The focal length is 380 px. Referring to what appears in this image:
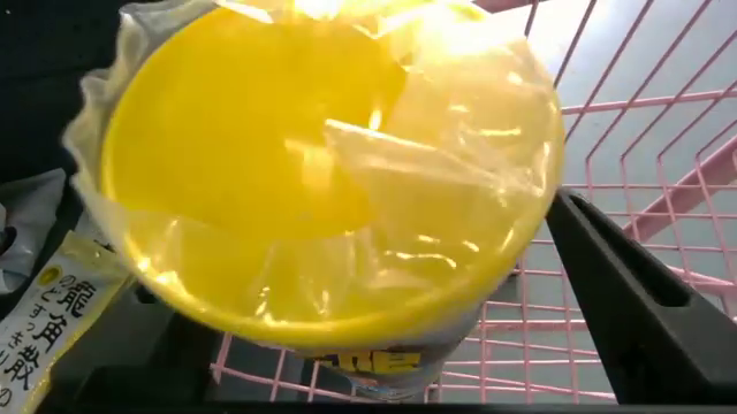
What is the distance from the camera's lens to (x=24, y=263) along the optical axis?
479 millimetres

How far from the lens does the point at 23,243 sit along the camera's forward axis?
49.0 centimetres

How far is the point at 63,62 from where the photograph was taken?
1.229 feet

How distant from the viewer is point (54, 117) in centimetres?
44.7

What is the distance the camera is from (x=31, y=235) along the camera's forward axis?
0.50 metres

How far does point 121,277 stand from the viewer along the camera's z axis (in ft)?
1.37

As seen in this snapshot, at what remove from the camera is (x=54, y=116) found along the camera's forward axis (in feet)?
1.46

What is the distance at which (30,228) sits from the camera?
50.2 centimetres
